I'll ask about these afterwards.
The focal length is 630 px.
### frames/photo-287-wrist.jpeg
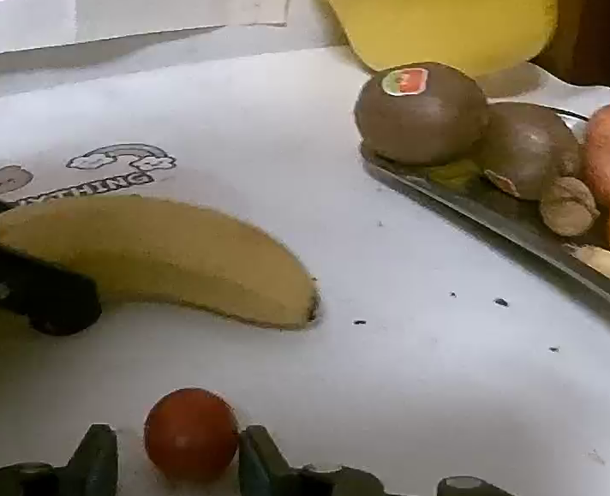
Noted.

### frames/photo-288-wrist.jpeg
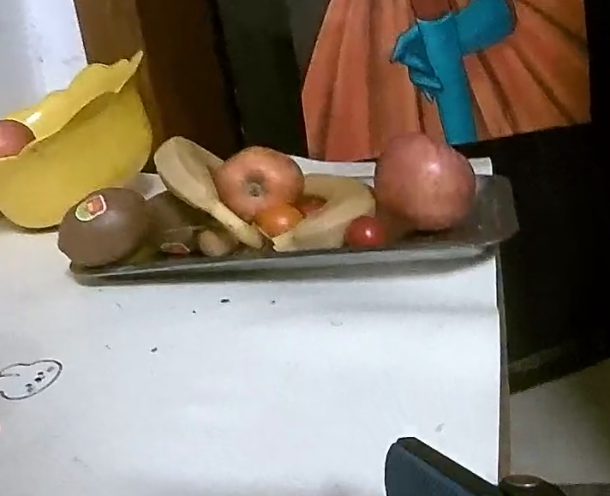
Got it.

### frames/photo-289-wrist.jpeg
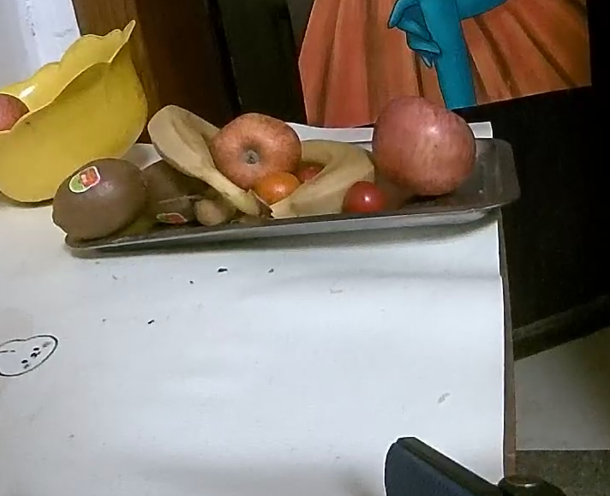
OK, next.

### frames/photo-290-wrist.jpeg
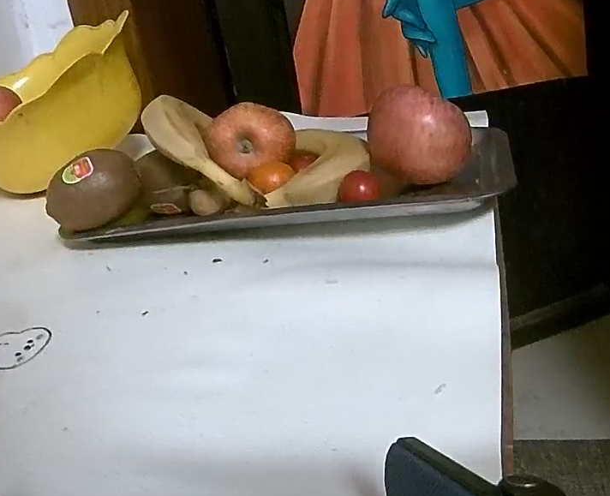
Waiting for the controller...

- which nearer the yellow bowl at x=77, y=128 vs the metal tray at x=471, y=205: the metal tray
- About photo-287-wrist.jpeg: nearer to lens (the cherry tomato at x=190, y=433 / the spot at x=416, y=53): the cherry tomato at x=190, y=433
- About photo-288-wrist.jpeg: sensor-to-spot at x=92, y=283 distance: 43.0 cm
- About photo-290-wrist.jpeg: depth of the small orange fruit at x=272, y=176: 42.3 cm
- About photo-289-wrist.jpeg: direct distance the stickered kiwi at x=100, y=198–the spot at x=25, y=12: 44.5 cm
